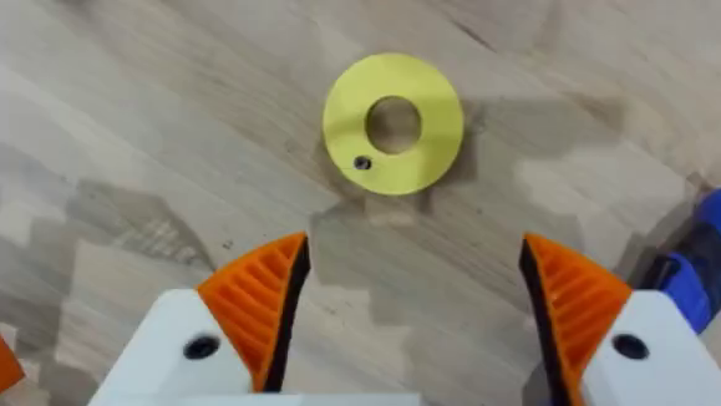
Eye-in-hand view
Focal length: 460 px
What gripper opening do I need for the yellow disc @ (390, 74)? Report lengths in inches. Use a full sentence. Width-wise, the yellow disc @ (390, 74) comes in at 3.4 in.
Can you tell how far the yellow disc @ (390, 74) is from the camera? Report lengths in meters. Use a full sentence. The camera sees the yellow disc @ (390, 74) at a depth of 0.280 m.
